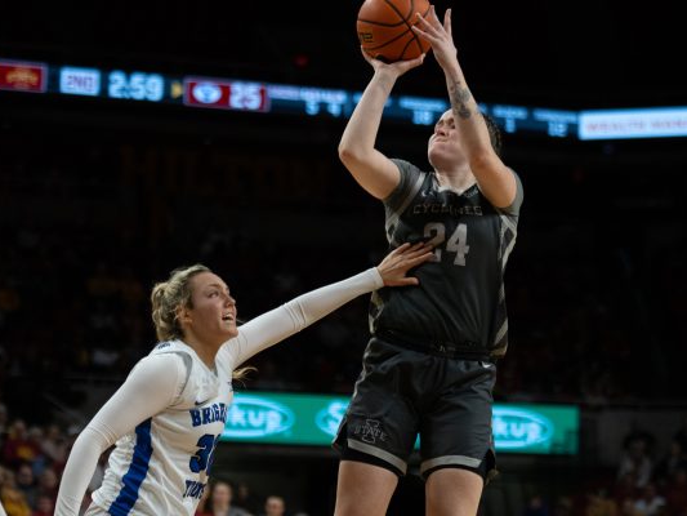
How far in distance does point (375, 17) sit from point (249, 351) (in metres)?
1.34

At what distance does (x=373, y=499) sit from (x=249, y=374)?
11.4 metres

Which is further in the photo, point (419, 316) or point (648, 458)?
point (648, 458)

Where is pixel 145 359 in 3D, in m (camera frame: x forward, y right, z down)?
(4.13, -0.68, 0.34)

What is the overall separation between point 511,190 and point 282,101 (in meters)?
13.0

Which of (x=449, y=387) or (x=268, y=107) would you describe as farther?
(x=268, y=107)

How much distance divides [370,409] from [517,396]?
11251 mm

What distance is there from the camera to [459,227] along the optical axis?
4.23 meters

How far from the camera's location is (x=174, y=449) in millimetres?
4183

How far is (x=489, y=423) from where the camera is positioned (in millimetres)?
4178

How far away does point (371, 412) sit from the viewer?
4.12 metres

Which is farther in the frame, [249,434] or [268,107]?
[268,107]

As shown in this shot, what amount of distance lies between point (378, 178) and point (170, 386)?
101 centimetres

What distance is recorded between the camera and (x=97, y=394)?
1423 centimetres

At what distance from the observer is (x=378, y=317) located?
4.30m

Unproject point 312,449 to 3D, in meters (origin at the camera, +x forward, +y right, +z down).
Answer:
(14.13, -0.36, 2.24)

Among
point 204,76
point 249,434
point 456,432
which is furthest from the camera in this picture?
point 204,76

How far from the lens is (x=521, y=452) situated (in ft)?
47.5

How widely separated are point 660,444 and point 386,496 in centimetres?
1232

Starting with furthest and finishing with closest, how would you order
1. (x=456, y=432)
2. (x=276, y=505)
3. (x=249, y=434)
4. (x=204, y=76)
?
(x=204, y=76), (x=249, y=434), (x=276, y=505), (x=456, y=432)

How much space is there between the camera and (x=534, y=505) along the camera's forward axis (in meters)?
13.8

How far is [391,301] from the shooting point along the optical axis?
4287 mm

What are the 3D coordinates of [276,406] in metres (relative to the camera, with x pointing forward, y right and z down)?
(13.99, -0.78, 1.72)
